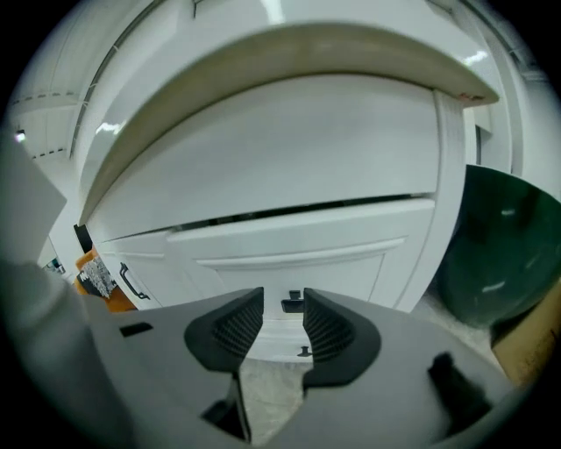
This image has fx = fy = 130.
Query: The surface at (205,142) or the drawer at (289,255), which one's closer?
Result: The surface at (205,142)
Query: Distance, the drawer at (289,255) to the surface at (208,308)? Roughly is fine.
Result: 8 centimetres
Query: please estimate depth for the surface at (346,220)
Roughly is fine.
Result: 10 centimetres
Query: Next, the distance between the surface at (205,142) and the surface at (346,220). Roughly is fine.
Result: 13 centimetres
Query: How far apart, point to point, are the surface at (283,181) and the surface at (363,231)? Roughly is fine.
Result: 8 centimetres
